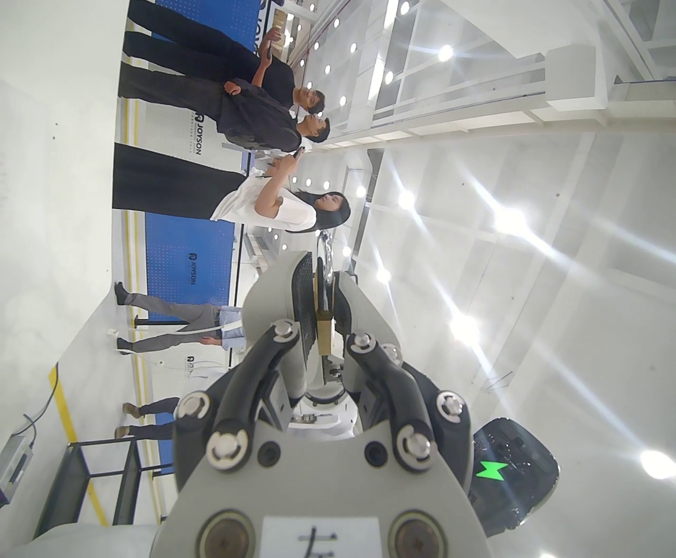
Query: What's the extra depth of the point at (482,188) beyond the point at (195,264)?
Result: 0.45 m
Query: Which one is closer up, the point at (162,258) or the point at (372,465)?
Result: the point at (372,465)
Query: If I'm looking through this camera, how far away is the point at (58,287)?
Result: 0.34 m
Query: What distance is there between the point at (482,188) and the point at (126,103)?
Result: 3.91 m
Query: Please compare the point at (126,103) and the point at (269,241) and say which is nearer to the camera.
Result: the point at (126,103)
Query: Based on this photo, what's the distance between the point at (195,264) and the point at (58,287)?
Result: 2.65 m
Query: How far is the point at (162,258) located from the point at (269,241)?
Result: 4.82 m
